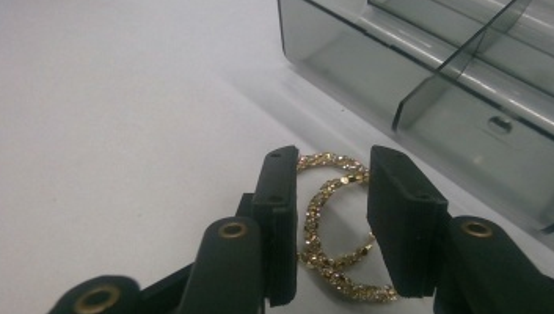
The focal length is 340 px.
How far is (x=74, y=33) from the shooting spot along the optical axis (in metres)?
0.189

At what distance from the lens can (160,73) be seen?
0.554ft

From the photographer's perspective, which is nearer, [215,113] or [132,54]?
[215,113]

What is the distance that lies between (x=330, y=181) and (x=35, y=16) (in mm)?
194

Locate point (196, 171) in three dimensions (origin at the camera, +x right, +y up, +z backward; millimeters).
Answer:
(-31, -6, -136)

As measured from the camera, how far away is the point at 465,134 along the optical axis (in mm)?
102

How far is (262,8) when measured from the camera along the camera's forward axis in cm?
19.5

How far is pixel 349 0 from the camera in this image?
0.531ft

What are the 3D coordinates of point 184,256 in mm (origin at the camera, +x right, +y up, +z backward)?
(-31, -34, -118)

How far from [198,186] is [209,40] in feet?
0.288

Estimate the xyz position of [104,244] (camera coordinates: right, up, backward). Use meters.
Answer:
(-0.060, -0.030, -0.122)

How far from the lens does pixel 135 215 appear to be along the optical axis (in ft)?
0.418

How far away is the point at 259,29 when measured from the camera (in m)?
0.185

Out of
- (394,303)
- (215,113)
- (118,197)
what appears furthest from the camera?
(215,113)

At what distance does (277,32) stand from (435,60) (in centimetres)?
8.2

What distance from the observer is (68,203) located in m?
0.132

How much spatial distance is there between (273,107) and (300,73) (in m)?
0.025

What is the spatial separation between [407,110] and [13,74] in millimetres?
185

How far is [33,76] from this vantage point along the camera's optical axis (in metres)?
0.172

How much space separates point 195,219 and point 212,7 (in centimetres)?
13.1

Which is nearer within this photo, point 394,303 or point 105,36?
point 394,303

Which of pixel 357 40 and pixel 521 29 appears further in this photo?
pixel 521 29

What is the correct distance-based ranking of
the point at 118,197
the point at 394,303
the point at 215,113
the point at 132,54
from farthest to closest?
the point at 132,54 → the point at 215,113 → the point at 118,197 → the point at 394,303
